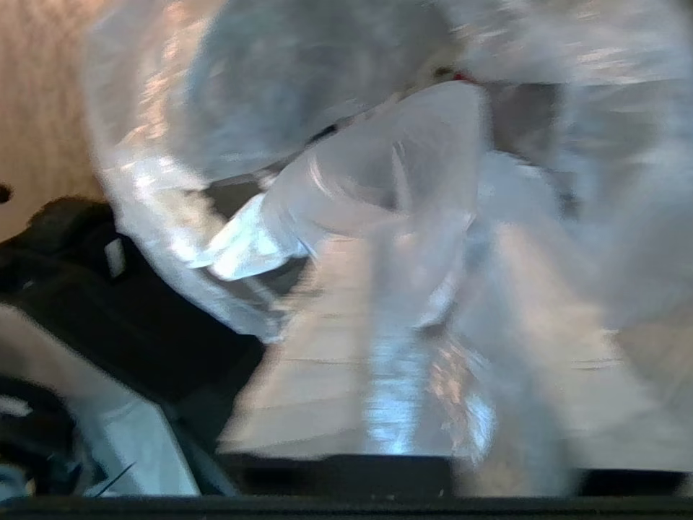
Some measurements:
(1) does the camera sit more than 30 inches from the surface at (118, 405)
(Y/N)
Solution: N
(2) Which object, the surface at (177, 332) or the surface at (53, 119), has more distance to the camera?
Solution: The surface at (53, 119)
(3) how far away is the surface at (23, 244) from the camera in this shot
In inches, please.
Solution: Around 22.9 inches
(4) Can you tell how far the surface at (26, 317) is from the camera in inches?
Solution: Around 17.7 inches
(5) What's the z-distance of the surface at (247, 360) from the camera in inches?
Solution: Around 25.4 inches
(6) What's the range from the camera to the surface at (19, 40) in inches?
Solution: Around 24.3 inches
(7) I'm wondering how far the surface at (118, 405) is from the surface at (23, 244). In inches, please.
Solution: Around 9.5 inches
